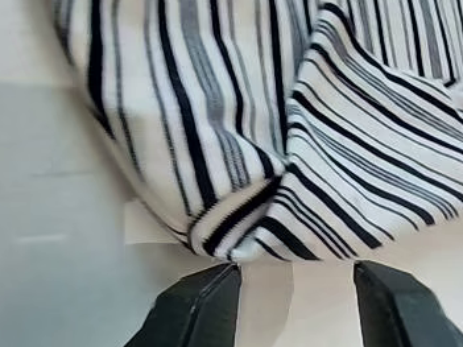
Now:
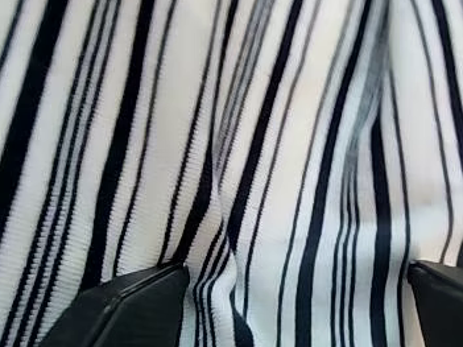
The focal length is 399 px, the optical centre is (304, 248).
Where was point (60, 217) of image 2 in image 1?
moved
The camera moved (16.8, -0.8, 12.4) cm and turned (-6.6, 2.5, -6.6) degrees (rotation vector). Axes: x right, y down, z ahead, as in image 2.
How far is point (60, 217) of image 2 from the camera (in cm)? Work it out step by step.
In image 1: it moved, so can't triangulate
Estimated depth ≈ 8.2 cm
